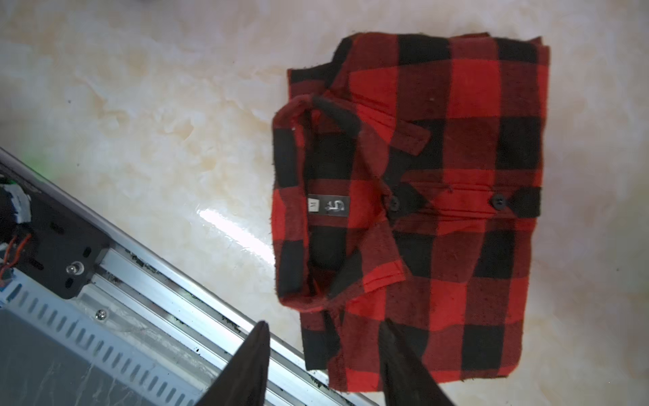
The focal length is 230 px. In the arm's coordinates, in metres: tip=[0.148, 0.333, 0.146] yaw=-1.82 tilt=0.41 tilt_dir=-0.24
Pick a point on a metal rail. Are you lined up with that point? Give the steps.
Metal rail: pixel (158, 281)
Spot straight below the gripper: (320, 257)
Error right in the image ≈ -0.170 m
Error up in the image ≈ -0.034 m
Image right, in the arm's axes = (cos(yaw), sin(yaw)) = (cos(-1.82), sin(-1.82)) = (-0.247, -0.969)
Image up, in the arm's axes = (-sin(yaw), cos(yaw)) = (0.969, -0.247)
Move = error right * image right + error up * image up = -0.170 * (-0.247, -0.969) + (-0.034) * (0.969, -0.247) = (0.009, 0.173) m
Target = tip + move = (0.148, 0.333) + (0.009, 0.173) = (0.157, 0.506) m
Length of the move = sqrt(0.009^2 + 0.173^2) = 0.173 m
Lined up (within 0.02 m)? 0.173 >= 0.02, so no
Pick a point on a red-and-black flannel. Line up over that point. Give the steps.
Red-and-black flannel: pixel (456, 158)
Spot straight below the gripper: (320, 257)
Error right in the image ≈ 0.107 m
Error up in the image ≈ 0.078 m
Image right, in the arm's axes = (cos(yaw), sin(yaw)) = (cos(-1.82), sin(-1.82)) = (-0.247, -0.969)
Image up, in the arm's axes = (-sin(yaw), cos(yaw)) = (0.969, -0.247)
Move = error right * image right + error up * image up = 0.107 * (-0.247, -0.969) + 0.078 * (0.969, -0.247) = (0.049, -0.123) m
Target = tip + move = (0.148, 0.333) + (0.049, -0.123) = (0.197, 0.210) m
Length of the move = sqrt(0.049^2 + (-0.123)^2) = 0.132 m
Lined up before moving (within 0.02 m)? 0.132 >= 0.02, so no
